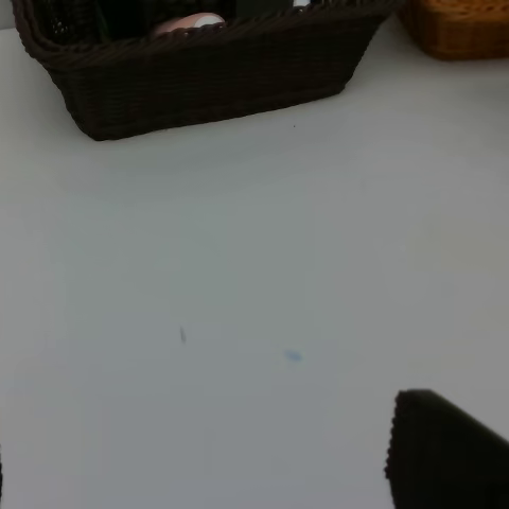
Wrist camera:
Using the gripper's own axes, the move from the fingertips to the dark basket at (212, 86) is 0.027 m right, 0.004 m up and 0.398 m forward.
